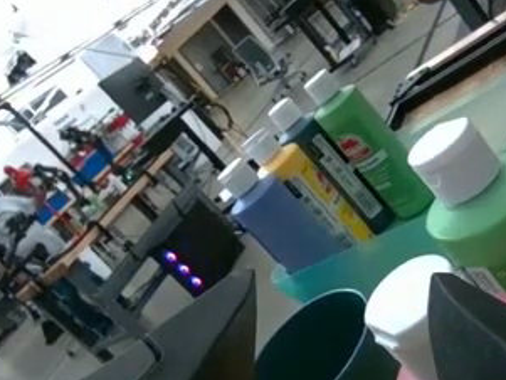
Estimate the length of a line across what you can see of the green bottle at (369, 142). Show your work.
Real span ≈ 4.7 cm
Opposite edges: (348, 160), (387, 127)
Span in the image = √((387 − 348)² + (160 − 127)²) = 51 px
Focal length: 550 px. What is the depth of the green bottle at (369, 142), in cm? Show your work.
Distance from the camera = focal length × real span ÷ span in the image = 550 × 4.7 ÷ 51 = 50.7 cm
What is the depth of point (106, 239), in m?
2.98
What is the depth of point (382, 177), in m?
0.52
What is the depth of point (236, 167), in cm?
44.4
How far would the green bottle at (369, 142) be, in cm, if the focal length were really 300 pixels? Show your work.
Distance from the camera = focal length × real span ÷ span in the image = 300 × 4.7 ÷ 51 = 27.6 cm
